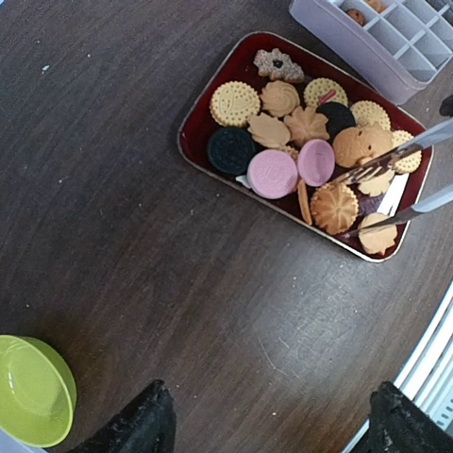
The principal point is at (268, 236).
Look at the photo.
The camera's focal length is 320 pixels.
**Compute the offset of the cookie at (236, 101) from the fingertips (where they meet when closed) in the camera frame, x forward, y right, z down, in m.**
(0.190, -0.032, -0.181)

